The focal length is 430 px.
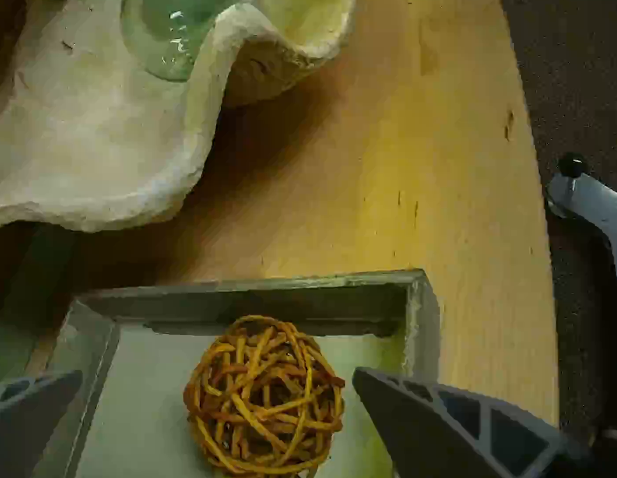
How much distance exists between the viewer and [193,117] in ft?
0.783

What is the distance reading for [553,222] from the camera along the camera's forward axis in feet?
3.427

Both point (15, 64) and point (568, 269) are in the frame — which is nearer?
point (15, 64)

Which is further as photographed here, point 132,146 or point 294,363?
point 132,146

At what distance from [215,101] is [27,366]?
338 millimetres

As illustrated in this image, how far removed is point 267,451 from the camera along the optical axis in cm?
19.0

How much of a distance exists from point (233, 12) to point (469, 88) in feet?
0.627

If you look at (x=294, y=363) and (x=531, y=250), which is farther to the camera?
(x=531, y=250)

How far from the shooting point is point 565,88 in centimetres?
121.9

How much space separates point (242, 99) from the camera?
36.2 cm

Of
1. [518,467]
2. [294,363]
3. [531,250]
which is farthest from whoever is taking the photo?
[531,250]

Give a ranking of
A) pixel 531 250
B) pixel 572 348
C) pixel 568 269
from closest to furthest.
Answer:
pixel 531 250 → pixel 572 348 → pixel 568 269

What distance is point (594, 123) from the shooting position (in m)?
1.129

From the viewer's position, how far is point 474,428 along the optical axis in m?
0.081

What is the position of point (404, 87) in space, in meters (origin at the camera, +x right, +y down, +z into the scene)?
(0.078, -0.120, 0.352)

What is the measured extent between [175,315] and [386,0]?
361 millimetres

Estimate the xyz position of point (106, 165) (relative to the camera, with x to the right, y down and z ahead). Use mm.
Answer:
(-152, -58, 308)

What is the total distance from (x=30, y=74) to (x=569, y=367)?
1.026 m

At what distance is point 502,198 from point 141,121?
286mm

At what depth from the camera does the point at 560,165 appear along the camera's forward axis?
3.345ft

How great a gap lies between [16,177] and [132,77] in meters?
0.177

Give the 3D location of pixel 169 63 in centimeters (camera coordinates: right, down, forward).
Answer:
(-11.8, -15.8, 36.3)

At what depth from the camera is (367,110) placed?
356mm
